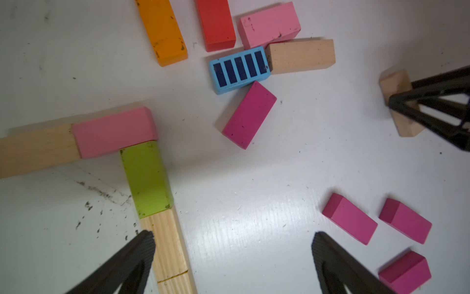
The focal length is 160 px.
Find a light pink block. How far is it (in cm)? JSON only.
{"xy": [114, 132], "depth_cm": 14.1}
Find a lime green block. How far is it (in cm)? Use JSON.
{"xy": [146, 178], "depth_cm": 14.5}
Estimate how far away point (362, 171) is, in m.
0.201
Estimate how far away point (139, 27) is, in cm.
15.5
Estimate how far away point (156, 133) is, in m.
0.156
